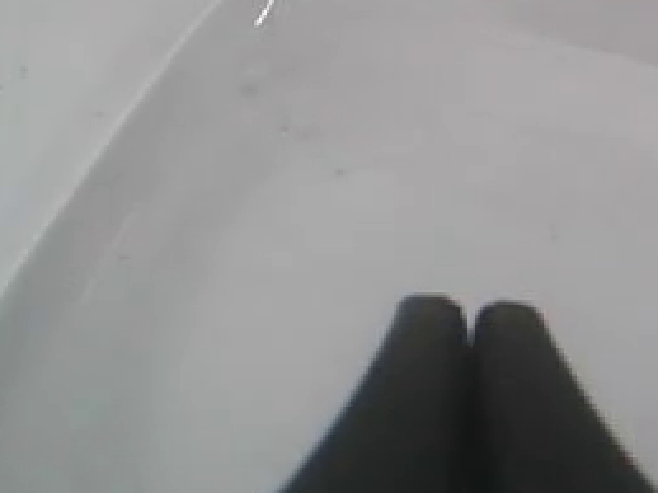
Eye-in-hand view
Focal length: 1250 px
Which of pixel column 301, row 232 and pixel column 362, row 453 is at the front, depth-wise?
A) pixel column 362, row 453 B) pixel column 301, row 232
A)
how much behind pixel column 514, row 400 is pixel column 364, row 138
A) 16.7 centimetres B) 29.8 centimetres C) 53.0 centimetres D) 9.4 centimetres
B)
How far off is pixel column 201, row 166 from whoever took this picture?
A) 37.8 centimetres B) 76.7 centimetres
A)
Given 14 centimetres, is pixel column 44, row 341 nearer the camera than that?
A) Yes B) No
B)
